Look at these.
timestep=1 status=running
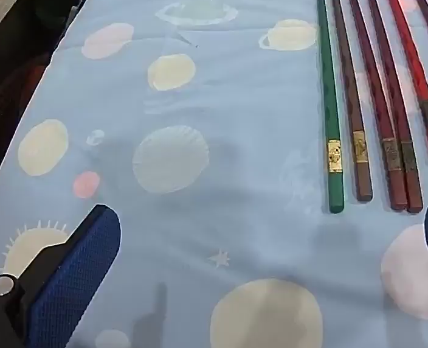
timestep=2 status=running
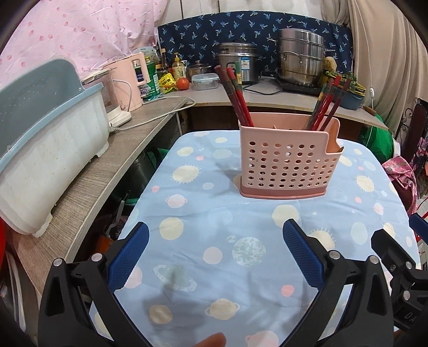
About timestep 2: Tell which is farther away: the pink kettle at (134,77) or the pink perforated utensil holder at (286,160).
The pink kettle.
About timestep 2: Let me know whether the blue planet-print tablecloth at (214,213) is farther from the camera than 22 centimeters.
Yep.
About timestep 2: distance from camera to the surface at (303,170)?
About 24.9 centimeters.
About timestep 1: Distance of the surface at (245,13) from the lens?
About 26.9 centimeters.
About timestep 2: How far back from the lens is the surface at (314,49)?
About 52.9 centimeters.
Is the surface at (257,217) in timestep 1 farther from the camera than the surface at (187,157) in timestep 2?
Nope.
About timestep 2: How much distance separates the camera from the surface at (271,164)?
About 25.2 centimeters.
